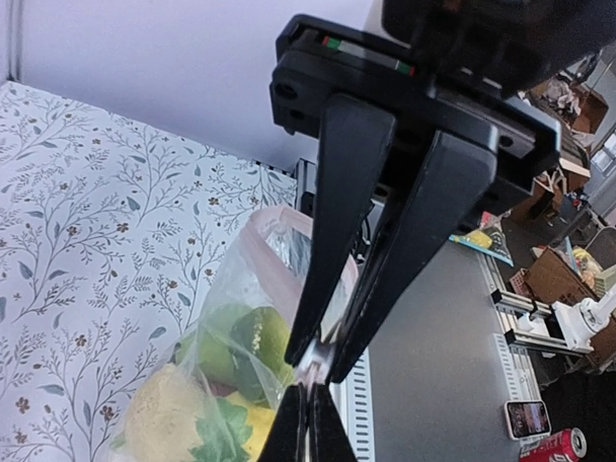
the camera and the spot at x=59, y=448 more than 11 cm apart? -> Yes
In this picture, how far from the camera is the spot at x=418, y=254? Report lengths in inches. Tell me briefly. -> The spot at x=418, y=254 lies at roughly 3.5 in from the camera.
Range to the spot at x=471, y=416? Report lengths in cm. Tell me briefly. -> The estimated depth of the spot at x=471, y=416 from the camera is 47.5 cm.
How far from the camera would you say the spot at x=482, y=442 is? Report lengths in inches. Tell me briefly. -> Seen from the camera, the spot at x=482, y=442 lies at a depth of 17.6 in.
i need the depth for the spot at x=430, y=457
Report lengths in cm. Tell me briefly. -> Relative to the camera, the spot at x=430, y=457 sits at a depth of 40.0 cm.
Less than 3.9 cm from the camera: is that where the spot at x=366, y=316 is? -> No
